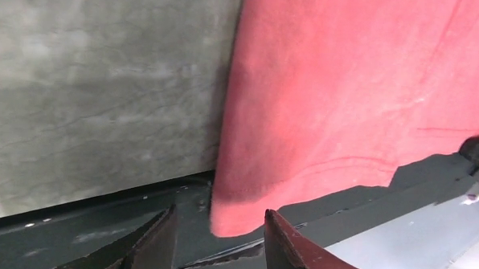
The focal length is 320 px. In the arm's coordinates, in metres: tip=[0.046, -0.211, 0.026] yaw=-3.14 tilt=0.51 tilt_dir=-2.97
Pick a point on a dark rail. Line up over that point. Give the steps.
Dark rail: pixel (72, 232)
Going straight down, the gripper lands at: (203, 188)
Error right in the picture ≈ -0.064 m
Error up in the picture ≈ 0.001 m
Picture right, in the arm's axes = (cos(yaw), sin(yaw)) = (cos(-3.14), sin(-3.14)) = (-1.000, -0.002)
Picture up, in the arm's axes = (-sin(yaw), cos(yaw)) = (0.002, -1.000)
Move = error right × picture right + error up × picture up = -0.064 × (-1.000, -0.002) + 0.001 × (0.002, -1.000) = (0.064, -0.001) m
Target = tip + move = (0.046, -0.211) + (0.064, -0.001) = (0.110, -0.212) m
Length of the move = √(0.064² + (-0.001)²) = 0.064 m
Already lined up (within 0.02 m)? 0.064 ≥ 0.02, so no
